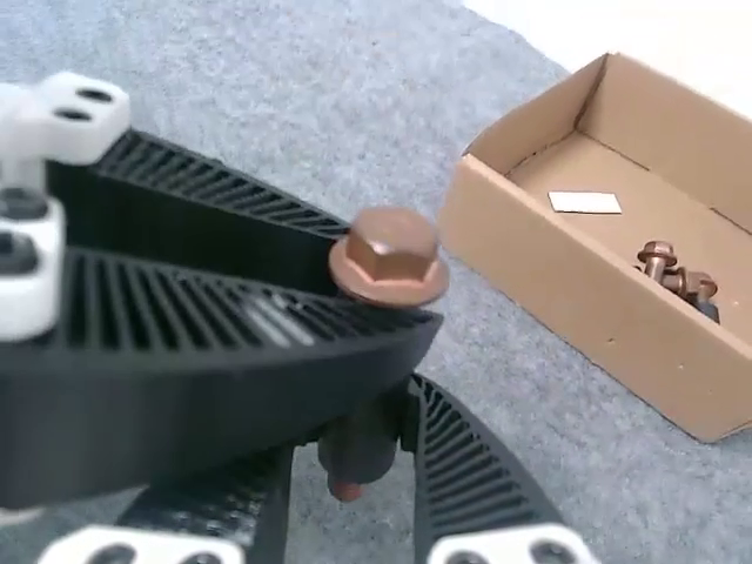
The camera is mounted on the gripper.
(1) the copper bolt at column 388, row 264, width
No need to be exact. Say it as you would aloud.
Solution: nineteen millimetres
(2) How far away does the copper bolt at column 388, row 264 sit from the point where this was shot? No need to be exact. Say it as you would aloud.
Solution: eighty-six millimetres
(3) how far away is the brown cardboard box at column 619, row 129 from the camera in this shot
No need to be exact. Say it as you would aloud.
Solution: four hundred three millimetres
